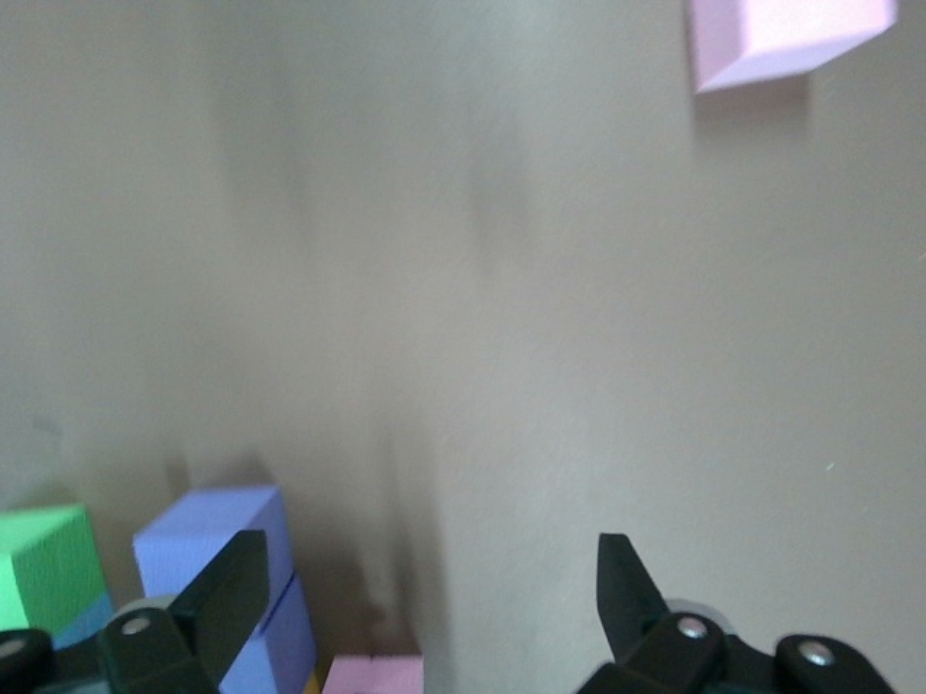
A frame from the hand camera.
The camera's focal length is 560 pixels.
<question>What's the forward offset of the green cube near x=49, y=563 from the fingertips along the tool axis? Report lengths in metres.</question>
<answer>0.155 metres</answer>
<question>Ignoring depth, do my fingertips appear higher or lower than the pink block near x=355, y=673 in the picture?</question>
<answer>higher</answer>
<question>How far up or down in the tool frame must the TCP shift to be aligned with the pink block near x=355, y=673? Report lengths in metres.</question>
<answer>down 0.170 metres</answer>
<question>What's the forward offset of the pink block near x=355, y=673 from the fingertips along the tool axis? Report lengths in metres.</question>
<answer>0.195 metres</answer>
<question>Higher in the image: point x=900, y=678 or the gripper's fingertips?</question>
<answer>the gripper's fingertips</answer>
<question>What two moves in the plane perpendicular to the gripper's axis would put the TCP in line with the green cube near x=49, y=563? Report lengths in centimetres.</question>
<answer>left 23.5 centimetres; down 7.5 centimetres</answer>
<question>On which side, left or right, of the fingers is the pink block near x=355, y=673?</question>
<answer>left</answer>
